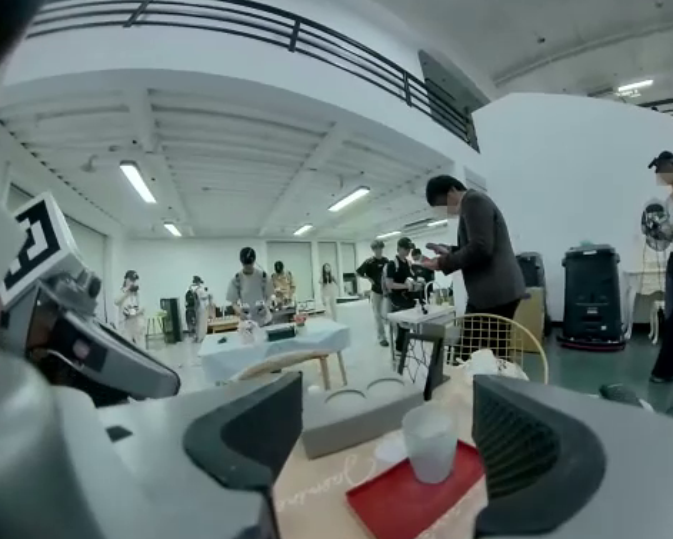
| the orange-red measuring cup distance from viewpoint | Not visible. |
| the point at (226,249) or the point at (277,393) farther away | The point at (226,249). |
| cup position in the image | (432,441) |
